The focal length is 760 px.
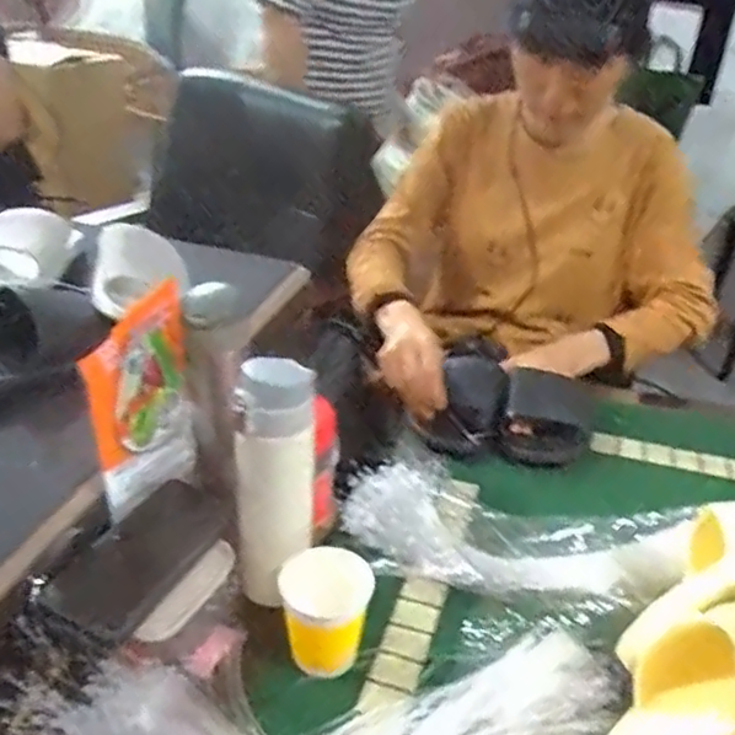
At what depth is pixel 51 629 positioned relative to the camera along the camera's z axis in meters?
0.56

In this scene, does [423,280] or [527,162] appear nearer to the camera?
[527,162]

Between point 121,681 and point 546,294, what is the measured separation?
0.77 m

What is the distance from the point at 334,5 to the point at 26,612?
142.9 cm

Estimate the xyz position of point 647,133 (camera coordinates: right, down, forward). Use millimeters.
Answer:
(390, -327, 1056)

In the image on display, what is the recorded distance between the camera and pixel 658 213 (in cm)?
105.5

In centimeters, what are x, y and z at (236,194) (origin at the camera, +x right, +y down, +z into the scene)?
(-26.3, -34.8, 152.5)

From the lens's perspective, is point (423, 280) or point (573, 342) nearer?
point (573, 342)

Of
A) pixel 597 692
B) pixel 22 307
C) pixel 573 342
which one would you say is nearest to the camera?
pixel 597 692

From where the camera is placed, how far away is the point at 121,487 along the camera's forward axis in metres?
0.65

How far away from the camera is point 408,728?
554 mm

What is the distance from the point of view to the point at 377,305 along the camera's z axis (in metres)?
1.00

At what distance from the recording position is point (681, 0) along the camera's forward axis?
2.27 meters

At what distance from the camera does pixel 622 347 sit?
1.00 metres

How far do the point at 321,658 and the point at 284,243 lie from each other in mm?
1113

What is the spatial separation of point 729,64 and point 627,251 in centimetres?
163.7

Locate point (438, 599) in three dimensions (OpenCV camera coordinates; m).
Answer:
(0.064, 0.211, 0.689)

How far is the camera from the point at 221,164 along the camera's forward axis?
1486mm

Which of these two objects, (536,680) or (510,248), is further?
(510,248)

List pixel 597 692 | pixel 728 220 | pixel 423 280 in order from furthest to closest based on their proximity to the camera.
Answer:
pixel 728 220, pixel 423 280, pixel 597 692

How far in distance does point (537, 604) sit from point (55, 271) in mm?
680

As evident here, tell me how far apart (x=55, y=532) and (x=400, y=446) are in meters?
0.36

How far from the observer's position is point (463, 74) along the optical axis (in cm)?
239.1
